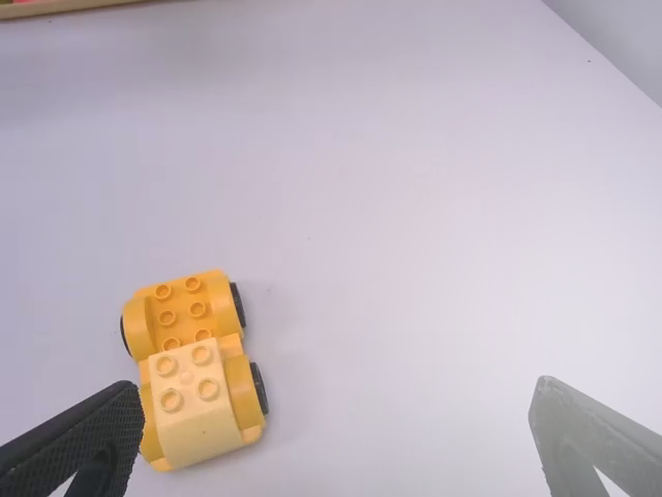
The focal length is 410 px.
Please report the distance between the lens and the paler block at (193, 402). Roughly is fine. From where the picture was taken, the paler block at (193, 402) is about 176 millimetres away.
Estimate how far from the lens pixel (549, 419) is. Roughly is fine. Pixel (549, 419) sits 86 millimetres from the camera.
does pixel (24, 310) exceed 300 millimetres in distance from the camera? no
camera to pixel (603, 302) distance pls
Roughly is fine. Pixel (603, 302) appears at a camera distance of 257 millimetres.
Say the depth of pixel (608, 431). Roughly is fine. Relative to the camera, pixel (608, 431) sits at a depth of 68 millimetres.
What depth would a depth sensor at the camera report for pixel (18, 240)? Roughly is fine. In camera coordinates, pixel (18, 240) has a depth of 257 millimetres.
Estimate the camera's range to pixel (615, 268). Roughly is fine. The scene depth at pixel (615, 268) is 271 millimetres.
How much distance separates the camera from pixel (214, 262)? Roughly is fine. Pixel (214, 262) appears at a camera distance of 256 millimetres.
